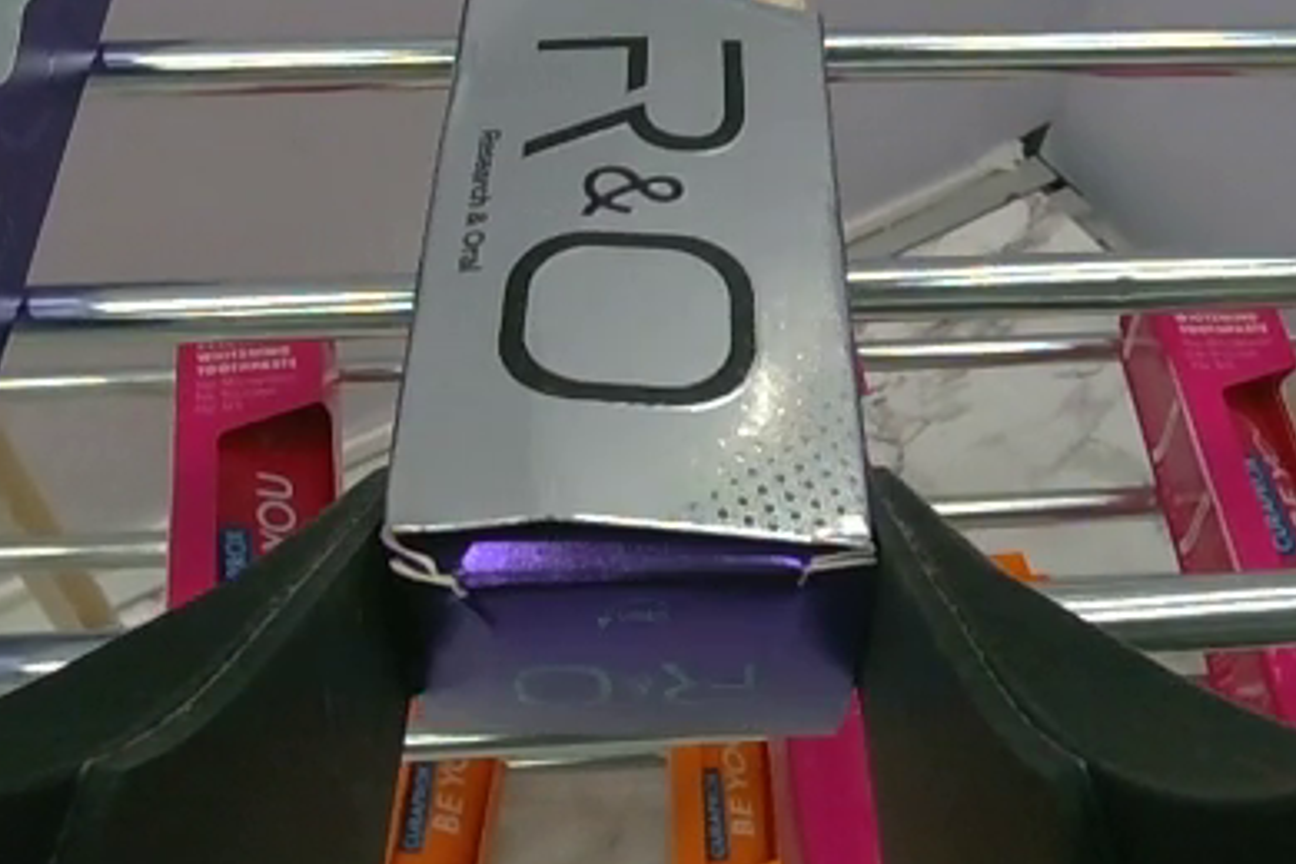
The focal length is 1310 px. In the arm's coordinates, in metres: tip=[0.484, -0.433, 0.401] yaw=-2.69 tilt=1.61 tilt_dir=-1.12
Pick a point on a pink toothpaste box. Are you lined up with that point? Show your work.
Pink toothpaste box: pixel (1241, 506)
Going straight down, the gripper lands at: (644, 495)
Error right in the picture ≈ 0.154 m
Error up in the picture ≈ 0.103 m
Picture right, in the arm's axes = (cos(yaw), sin(yaw)) = (cos(-2.69), sin(-2.69)) = (-0.900, -0.436)
Picture up, in the arm's axes = (-sin(yaw), cos(yaw)) = (0.436, -0.900)
Move = error right × picture right + error up × picture up = 0.154 × (-0.900, -0.436) + 0.103 × (0.436, -0.900) = (-0.094, -0.160) m
New position = tip + move = (0.484, -0.433) + (-0.094, -0.160) = (0.390, -0.593) m
Length of the move = √((-0.094)² + (-0.160)²) = 0.186 m
Lined up (within 0.02 m)? 0.186 ≥ 0.02, so no
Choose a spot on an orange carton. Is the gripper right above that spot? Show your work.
Orange carton: pixel (726, 845)
Going straight down, the gripper lands at: (644, 495)
Error right in the picture ≈ 0.034 m
Error up in the picture ≈ 0.078 m (measured in the arm's xy plane; from this camera angle, the point appears below the landing spot)
Picture right, in the arm's axes = (cos(yaw), sin(yaw)) = (cos(-2.69), sin(-2.69)) = (-0.900, -0.436)
Picture up, in the arm's axes = (-sin(yaw), cos(yaw)) = (0.436, -0.900)
Move = error right × picture right + error up × picture up = 0.034 × (-0.900, -0.436) + 0.078 × (0.436, -0.900) = (0.003, -0.085) m
New position = tip + move = (0.484, -0.433) + (0.003, -0.085) = (0.487, -0.518) m
Length of the move = √(0.003² + (-0.085)²) = 0.085 m
Lined up (within 0.02 m)? 0.085 ≥ 0.02, so no
